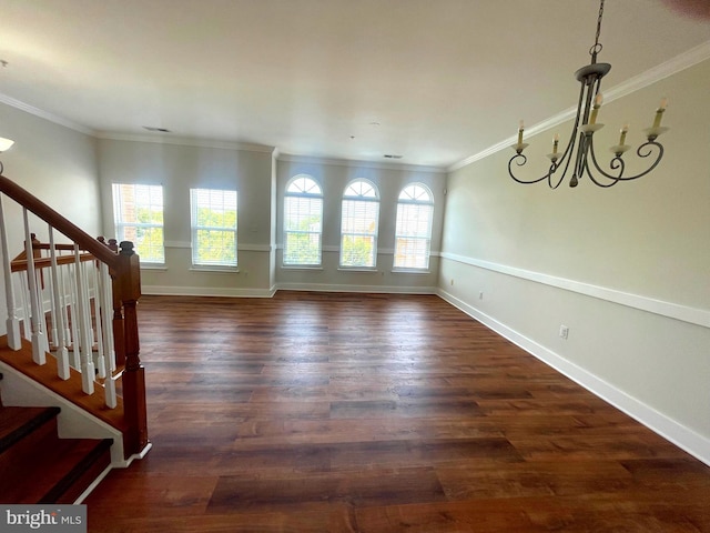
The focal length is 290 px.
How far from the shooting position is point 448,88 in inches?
102

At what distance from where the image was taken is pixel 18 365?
56.7 inches

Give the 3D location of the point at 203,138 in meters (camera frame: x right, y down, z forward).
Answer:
(-2.49, -2.11, 4.72)

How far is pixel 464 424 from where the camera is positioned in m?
2.08

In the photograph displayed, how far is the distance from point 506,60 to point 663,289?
2044mm

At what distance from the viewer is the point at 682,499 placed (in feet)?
5.17

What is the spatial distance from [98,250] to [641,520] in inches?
121

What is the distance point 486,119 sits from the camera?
3.25m

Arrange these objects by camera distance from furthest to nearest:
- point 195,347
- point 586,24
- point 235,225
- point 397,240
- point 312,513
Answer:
point 397,240 > point 235,225 > point 195,347 > point 586,24 > point 312,513

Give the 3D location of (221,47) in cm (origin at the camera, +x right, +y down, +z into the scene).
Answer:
(-100, -164, 214)

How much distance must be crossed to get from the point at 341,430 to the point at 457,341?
219cm

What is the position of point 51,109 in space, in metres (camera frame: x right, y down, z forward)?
(-3.84, -1.99, 3.63)

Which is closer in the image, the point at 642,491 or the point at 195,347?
the point at 642,491

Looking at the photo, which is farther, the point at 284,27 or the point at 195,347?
the point at 195,347

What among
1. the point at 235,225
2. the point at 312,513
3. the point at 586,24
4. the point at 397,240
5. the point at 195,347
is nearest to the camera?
the point at 312,513

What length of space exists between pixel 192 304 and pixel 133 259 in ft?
11.3

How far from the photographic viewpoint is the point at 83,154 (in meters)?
4.40

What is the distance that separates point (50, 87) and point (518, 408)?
5.44 meters

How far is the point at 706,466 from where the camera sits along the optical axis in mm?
1810

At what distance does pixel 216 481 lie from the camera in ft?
5.05

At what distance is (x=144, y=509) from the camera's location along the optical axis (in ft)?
4.50

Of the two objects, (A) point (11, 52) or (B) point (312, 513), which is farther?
(A) point (11, 52)

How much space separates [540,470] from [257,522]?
1609 millimetres
